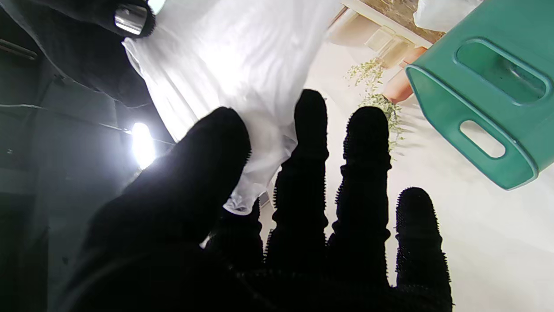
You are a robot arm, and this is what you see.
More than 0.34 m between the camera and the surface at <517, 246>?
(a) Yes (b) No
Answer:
a
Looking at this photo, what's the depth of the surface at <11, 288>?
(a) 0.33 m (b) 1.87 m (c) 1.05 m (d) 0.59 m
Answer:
b
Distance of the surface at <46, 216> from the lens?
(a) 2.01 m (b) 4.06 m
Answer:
a
